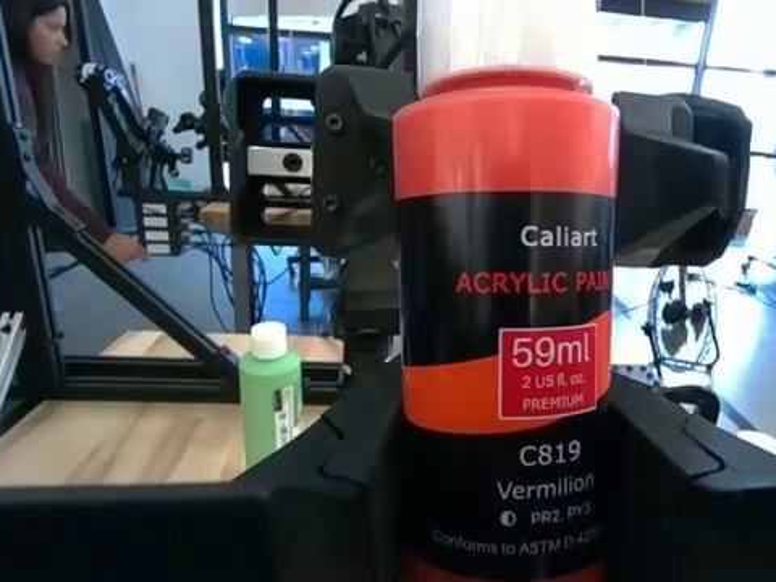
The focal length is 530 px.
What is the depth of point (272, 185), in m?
0.179
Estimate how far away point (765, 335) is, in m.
3.100
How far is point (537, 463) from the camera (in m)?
0.073
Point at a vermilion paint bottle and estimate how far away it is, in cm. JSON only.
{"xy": [508, 131], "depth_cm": 6.9}
